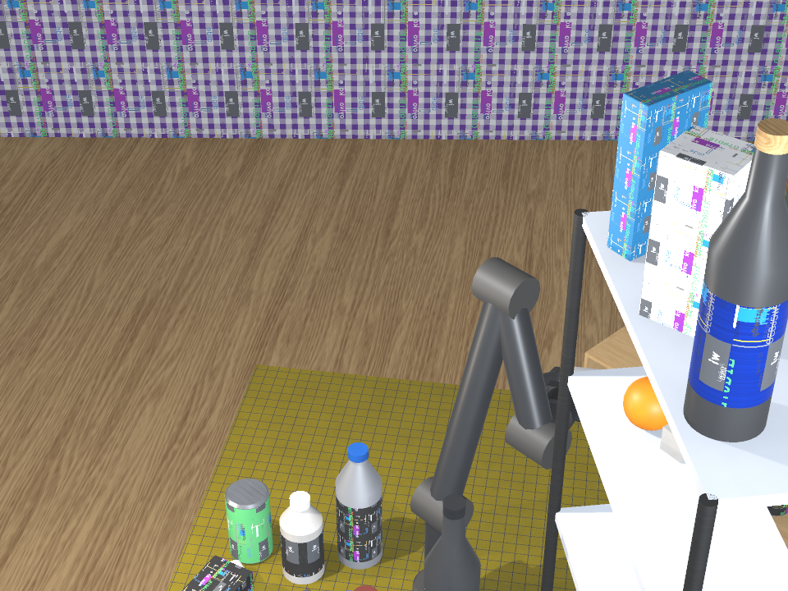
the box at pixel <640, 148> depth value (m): 1.40
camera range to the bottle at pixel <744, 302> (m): 1.15
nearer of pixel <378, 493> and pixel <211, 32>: pixel <378, 493>
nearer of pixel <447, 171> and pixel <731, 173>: pixel <731, 173>
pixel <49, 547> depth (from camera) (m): 3.30
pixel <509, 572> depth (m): 2.07
